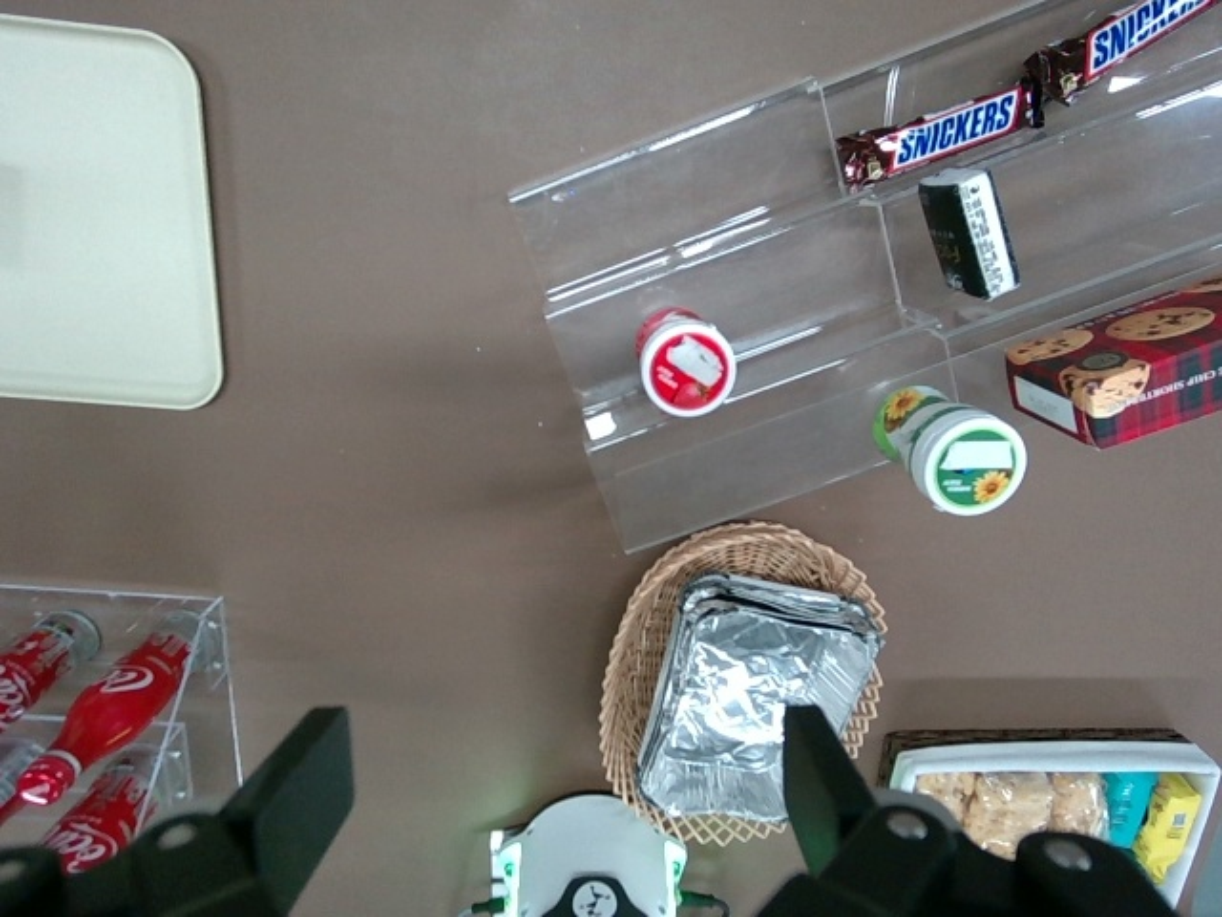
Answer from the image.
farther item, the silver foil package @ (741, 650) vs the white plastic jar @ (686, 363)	The silver foil package
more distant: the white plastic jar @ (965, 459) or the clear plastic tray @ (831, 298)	The clear plastic tray
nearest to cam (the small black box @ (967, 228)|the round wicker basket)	The small black box
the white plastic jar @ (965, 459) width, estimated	5 cm
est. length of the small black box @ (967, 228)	8 cm
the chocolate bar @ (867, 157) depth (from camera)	48 cm
